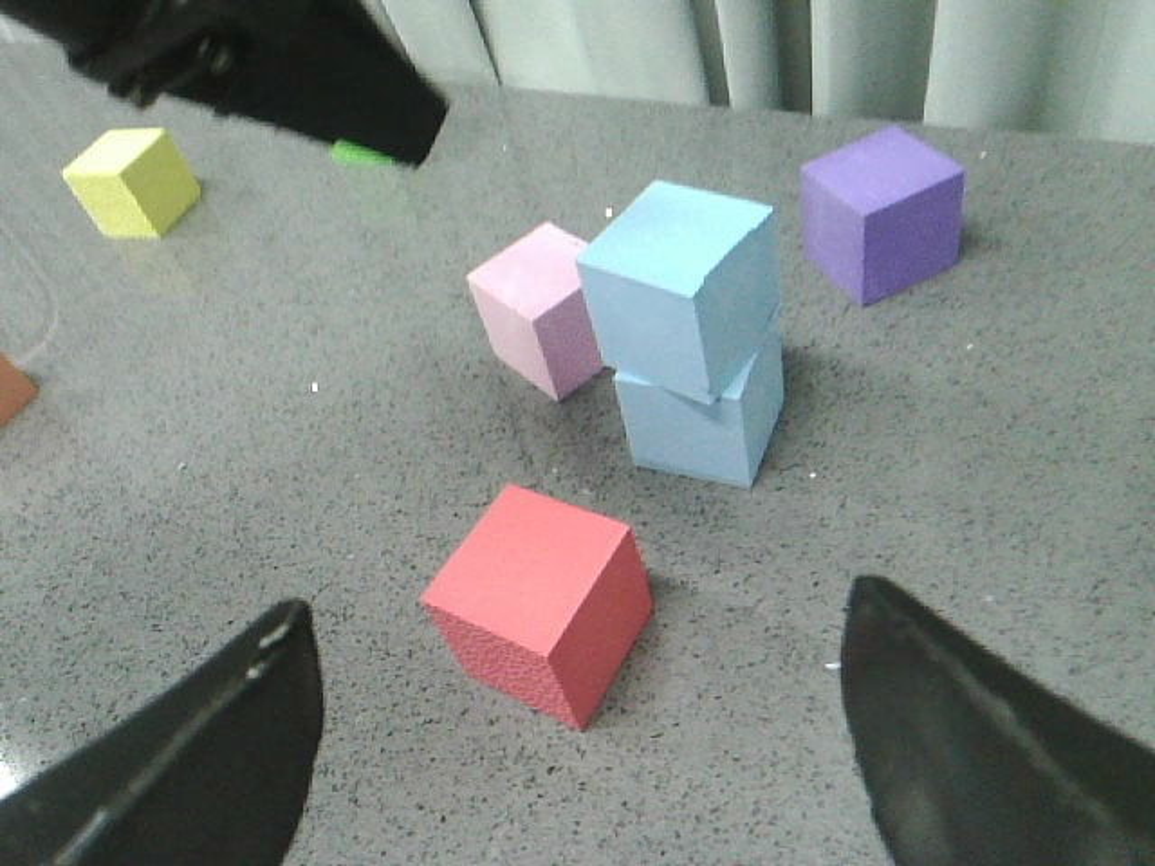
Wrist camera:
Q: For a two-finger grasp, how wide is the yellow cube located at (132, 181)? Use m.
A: The yellow cube located at (132, 181): about 0.089 metres.
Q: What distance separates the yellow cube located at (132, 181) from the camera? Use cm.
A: Roughly 68.5 centimetres.
